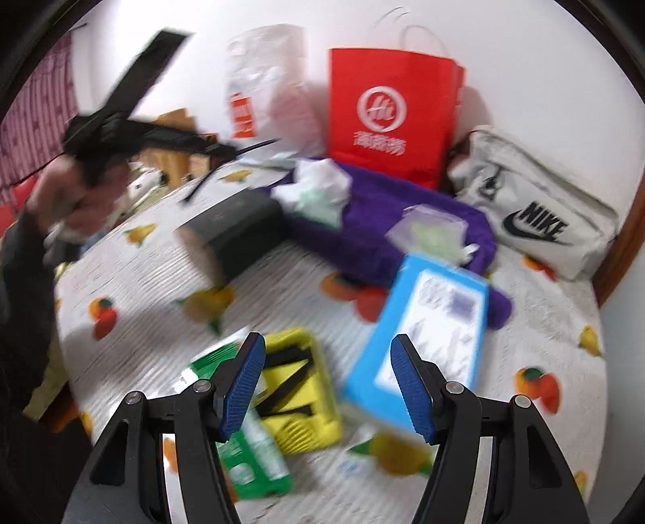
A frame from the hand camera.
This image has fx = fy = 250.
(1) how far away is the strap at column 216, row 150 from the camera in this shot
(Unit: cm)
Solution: Depth: 19.8 cm.
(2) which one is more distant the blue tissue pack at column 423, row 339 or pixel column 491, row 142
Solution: Farther: pixel column 491, row 142
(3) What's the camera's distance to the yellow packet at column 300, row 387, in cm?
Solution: The depth is 18.0 cm.
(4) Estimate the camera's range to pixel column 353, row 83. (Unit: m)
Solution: Roughly 0.345 m from the viewpoint.
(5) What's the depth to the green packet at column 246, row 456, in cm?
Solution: Close to 13.7 cm.
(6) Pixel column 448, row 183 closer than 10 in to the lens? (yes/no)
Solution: No.
